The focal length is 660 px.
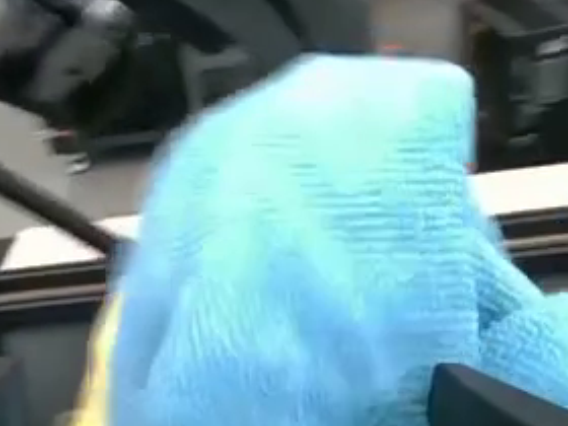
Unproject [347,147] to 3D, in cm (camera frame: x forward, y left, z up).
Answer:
(12.2, -1.1, 1.1)

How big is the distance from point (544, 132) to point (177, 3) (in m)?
2.289

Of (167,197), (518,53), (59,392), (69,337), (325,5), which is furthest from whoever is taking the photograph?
(518,53)

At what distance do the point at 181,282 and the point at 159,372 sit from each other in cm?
1.6

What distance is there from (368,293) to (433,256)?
0.042 ft

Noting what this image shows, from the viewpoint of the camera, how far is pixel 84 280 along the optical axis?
673 mm

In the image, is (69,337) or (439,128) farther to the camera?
(69,337)

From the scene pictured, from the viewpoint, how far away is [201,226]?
0.377ft

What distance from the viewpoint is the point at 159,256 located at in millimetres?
118

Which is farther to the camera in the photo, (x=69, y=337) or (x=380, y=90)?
(x=69, y=337)

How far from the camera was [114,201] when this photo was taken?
7.994 ft

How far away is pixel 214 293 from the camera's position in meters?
0.108

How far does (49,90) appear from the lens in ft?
0.659

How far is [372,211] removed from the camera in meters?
0.117

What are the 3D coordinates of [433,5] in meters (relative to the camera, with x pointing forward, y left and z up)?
(3.741, -0.758, 1.085)

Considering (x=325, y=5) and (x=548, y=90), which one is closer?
(x=325, y=5)

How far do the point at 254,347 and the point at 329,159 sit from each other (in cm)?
3.7

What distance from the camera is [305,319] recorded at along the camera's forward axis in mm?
109

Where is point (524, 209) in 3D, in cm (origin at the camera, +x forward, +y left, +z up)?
(71.1, -23.7, 0.1)

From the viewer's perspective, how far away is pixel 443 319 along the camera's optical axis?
0.114 metres

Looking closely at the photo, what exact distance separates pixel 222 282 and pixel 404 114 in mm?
46

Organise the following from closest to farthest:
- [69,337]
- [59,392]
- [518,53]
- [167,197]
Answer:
[167,197]
[59,392]
[69,337]
[518,53]

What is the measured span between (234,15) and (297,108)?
5.2 cm
